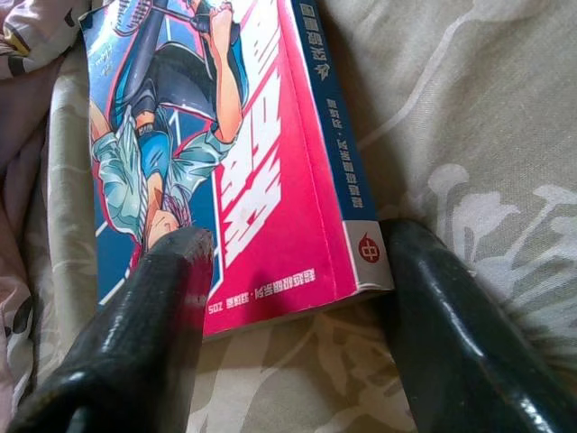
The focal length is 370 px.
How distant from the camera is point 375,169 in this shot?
0.103 metres

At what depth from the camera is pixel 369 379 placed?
98mm

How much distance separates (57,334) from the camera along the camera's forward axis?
12.16 inches

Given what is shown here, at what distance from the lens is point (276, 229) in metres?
0.104

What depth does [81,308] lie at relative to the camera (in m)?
0.221

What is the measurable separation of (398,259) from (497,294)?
0.022 meters

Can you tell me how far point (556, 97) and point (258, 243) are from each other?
0.267ft

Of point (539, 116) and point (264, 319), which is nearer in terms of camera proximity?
point (539, 116)

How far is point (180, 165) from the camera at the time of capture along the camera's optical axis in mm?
155

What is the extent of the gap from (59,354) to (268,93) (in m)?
0.300

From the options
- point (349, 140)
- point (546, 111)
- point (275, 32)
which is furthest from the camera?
point (275, 32)

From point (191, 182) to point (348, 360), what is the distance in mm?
91

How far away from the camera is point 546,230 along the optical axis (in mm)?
73

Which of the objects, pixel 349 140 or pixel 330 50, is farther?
pixel 330 50

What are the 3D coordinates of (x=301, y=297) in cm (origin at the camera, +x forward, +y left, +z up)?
(9.2, -0.4, -2.2)

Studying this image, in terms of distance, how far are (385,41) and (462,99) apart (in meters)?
0.030

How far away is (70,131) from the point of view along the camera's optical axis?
0.952 feet

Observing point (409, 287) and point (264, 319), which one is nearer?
point (409, 287)

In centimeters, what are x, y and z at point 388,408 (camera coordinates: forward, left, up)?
(9.4, -2.7, -5.1)

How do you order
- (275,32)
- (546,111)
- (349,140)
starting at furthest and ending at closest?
1. (275,32)
2. (349,140)
3. (546,111)

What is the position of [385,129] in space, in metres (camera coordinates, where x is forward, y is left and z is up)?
(0.101, -0.028, 0.023)

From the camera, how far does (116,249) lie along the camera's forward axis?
0.185 m

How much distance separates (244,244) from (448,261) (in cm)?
6.3
